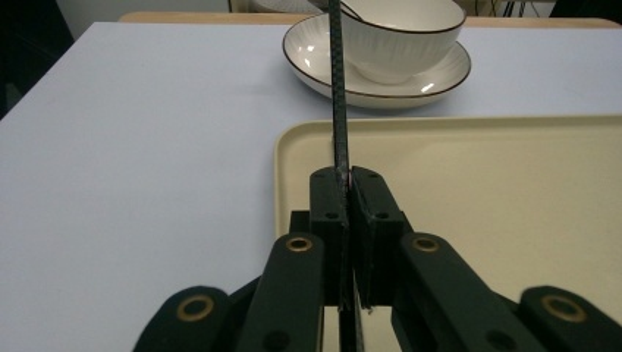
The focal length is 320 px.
Locate a bowl with one point. Answer "missing" if you can't see it.
column 399, row 37

I want to know how far point column 506, row 123 is from the camera.
0.27 m

camera to point column 606, row 77 distance pls
0.35 m

